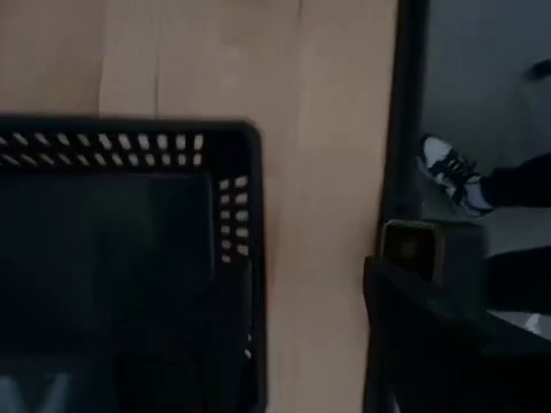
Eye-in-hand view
The range from the camera to the point at (62, 189) is 169 millimetres.
The 3D distance between the point at (62, 189) and the point at (44, 283) comes to 44 millimetres.
Judging by eye, the point at (103, 317) is 174 millimetres from the camera.
The camera is separated from the point at (88, 282) by 172 millimetres.
The actual distance between the point at (103, 317) and the point at (300, 184) is close to 116 millimetres.
The vector from the point at (276, 114) to the point at (88, 282) has a length of 122 millimetres.
